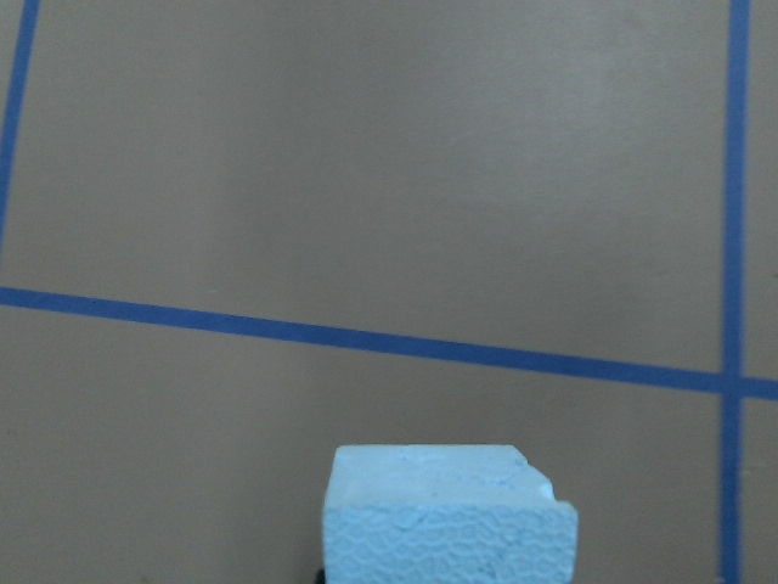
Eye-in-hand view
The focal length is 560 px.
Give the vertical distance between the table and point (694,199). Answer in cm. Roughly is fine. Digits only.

0

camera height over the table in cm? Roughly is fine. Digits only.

29

